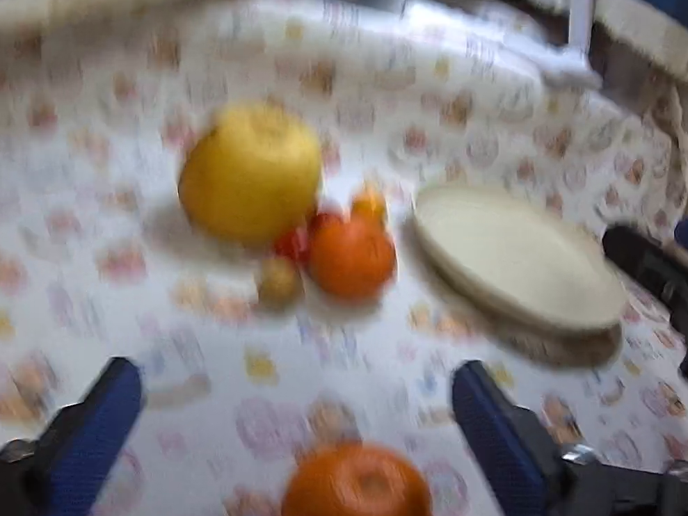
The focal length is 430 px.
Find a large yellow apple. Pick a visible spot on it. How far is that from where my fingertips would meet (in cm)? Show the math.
Where the fingertips would meet: pixel (292, 356), depth ≈ 13.1 cm
Large yellow apple: pixel (251, 178), depth ≈ 23.0 cm
Forward = object depth - fingertip depth = 23.0 - 13.1 = 9.9 cm
Right of the fingertips ≈ -2.3 cm
Down from the fingertips ≈ -7.1 cm
Distance = √(forward² + right² + down²) = √(9.9² + (-2.3)² + (-7.1)²) = 12.4 cm
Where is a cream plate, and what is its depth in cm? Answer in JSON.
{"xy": [498, 247], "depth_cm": 32.1}
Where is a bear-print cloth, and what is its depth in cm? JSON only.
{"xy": [0, 237], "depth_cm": 22.6}
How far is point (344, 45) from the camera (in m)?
0.326
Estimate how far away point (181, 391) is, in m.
0.174
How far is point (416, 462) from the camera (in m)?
0.164
